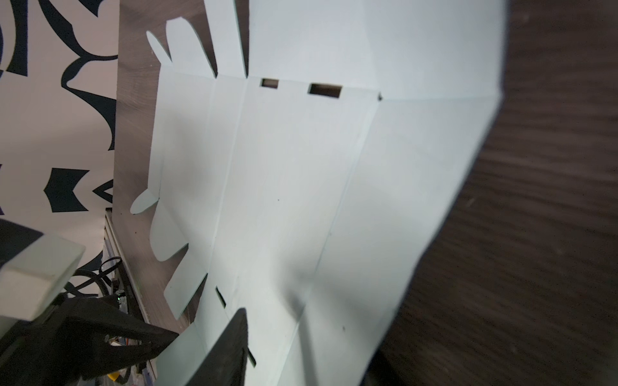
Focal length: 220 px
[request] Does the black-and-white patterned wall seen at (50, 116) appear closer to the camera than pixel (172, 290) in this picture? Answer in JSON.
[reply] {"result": false}
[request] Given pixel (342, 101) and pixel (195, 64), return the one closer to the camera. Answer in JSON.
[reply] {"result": "pixel (342, 101)"}
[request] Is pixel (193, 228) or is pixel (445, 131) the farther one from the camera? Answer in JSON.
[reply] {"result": "pixel (193, 228)"}
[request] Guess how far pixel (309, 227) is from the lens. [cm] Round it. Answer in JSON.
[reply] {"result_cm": 10}
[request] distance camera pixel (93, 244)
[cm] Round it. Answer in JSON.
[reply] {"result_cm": 59}
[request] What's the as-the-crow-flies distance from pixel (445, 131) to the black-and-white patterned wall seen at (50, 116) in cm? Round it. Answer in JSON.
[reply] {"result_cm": 71}
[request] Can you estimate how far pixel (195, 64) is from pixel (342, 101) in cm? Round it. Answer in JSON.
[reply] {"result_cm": 15}
